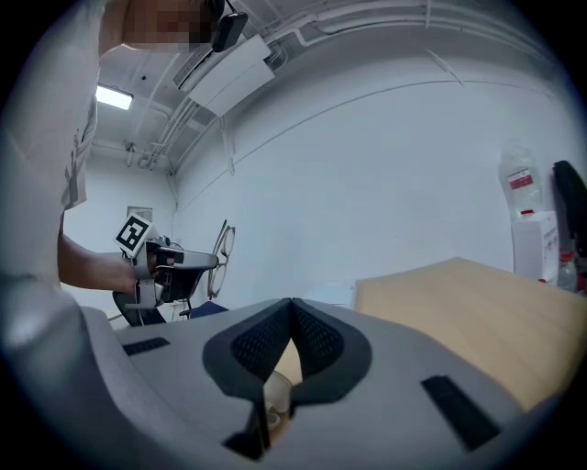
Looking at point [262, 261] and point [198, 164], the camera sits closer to point [262, 261].
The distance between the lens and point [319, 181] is 1.02 m.
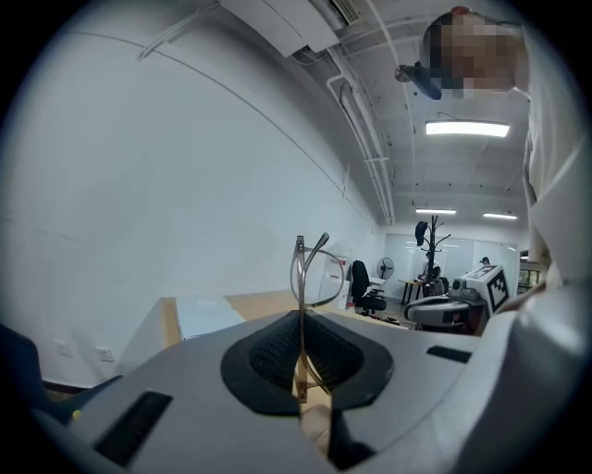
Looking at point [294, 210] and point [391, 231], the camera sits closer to point [294, 210].
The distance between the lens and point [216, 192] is 0.74 m.
